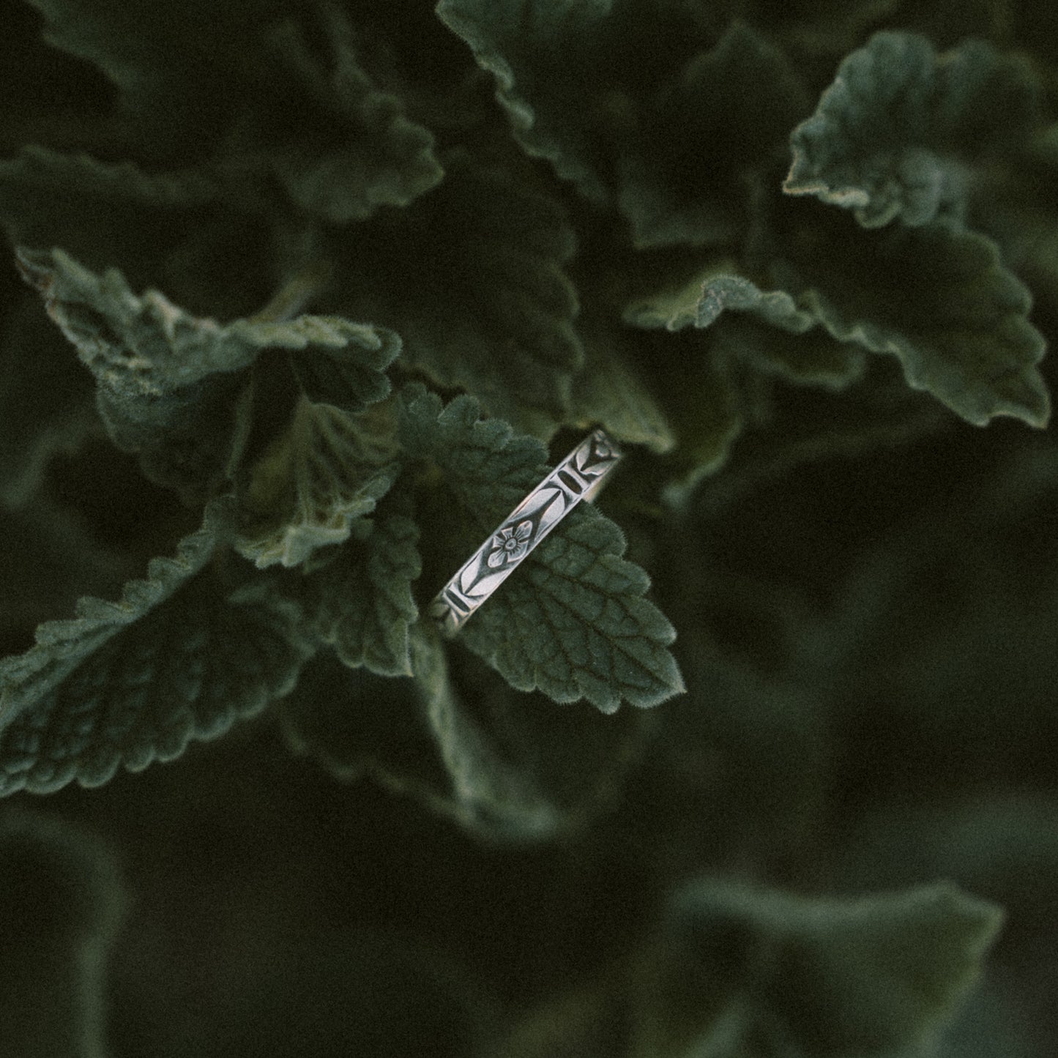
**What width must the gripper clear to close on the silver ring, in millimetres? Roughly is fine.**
3

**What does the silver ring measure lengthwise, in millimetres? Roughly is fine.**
22

